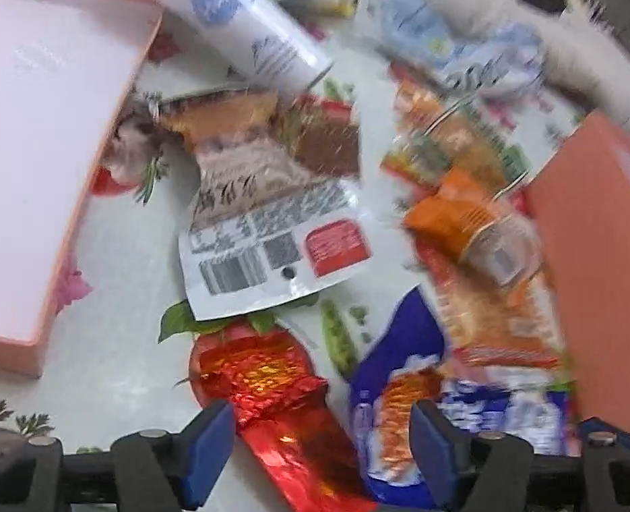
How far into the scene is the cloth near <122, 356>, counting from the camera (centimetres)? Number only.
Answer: 22.9
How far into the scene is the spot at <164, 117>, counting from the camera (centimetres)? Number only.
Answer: 31.5
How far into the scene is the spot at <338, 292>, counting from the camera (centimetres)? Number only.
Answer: 31.0
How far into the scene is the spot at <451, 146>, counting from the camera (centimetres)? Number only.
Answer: 44.2
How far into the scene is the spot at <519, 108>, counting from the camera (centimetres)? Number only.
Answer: 63.8
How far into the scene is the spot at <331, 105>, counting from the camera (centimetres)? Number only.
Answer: 40.5
